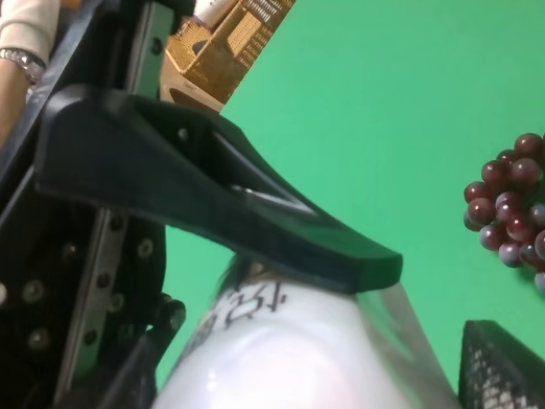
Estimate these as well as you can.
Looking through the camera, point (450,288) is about 47.5 cm away.
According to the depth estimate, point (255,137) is 73.9 cm from the camera.
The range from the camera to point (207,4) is 152.1 cm.
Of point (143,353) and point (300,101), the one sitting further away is point (300,101).
